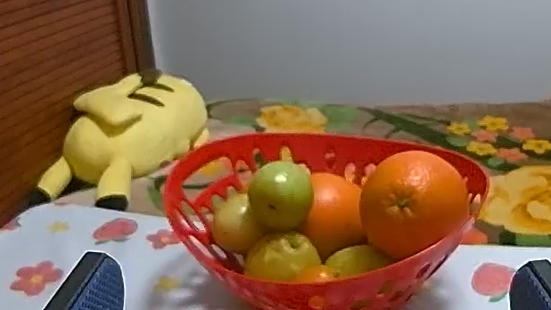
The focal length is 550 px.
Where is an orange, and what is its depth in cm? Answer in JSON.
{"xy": [417, 196], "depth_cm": 34.1}
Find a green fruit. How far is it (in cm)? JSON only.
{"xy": [278, 192], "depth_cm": 39.0}
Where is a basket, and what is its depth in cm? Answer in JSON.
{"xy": [342, 305], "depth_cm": 32.9}
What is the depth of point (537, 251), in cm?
45.5
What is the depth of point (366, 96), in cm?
236.1
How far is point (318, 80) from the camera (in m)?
2.393
